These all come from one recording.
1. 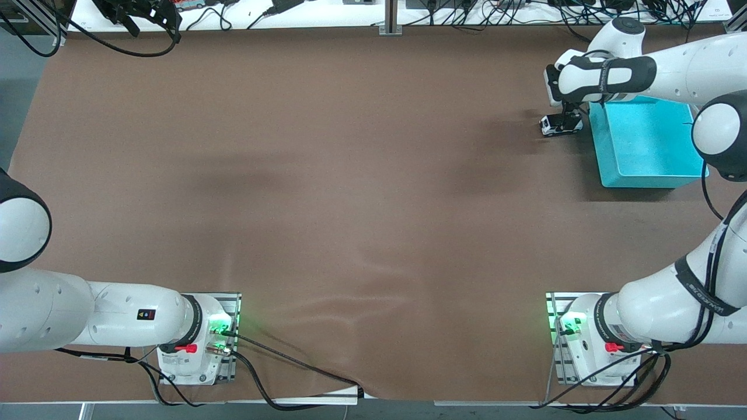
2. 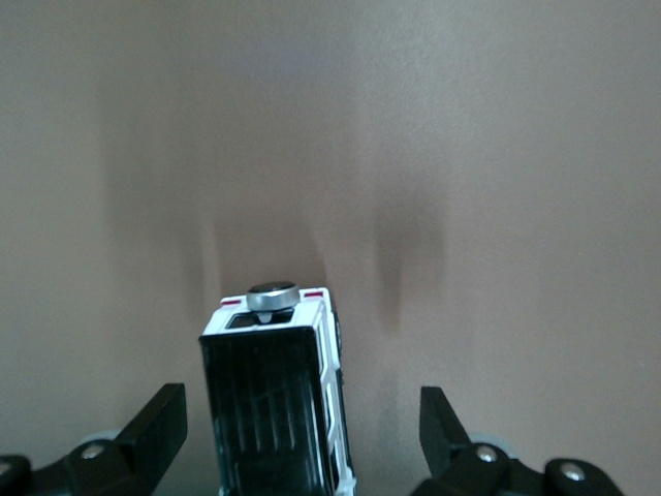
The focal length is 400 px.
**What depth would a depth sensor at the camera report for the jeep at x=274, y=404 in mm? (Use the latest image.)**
136 millimetres

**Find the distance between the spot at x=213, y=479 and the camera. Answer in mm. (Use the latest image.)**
191 millimetres

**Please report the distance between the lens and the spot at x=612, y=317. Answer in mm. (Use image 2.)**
178 millimetres

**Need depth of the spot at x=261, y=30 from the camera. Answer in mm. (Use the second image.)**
170 millimetres

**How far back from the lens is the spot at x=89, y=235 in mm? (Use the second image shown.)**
180 millimetres

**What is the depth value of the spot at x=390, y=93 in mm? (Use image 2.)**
171 millimetres

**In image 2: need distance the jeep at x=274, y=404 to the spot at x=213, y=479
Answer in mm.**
89 millimetres

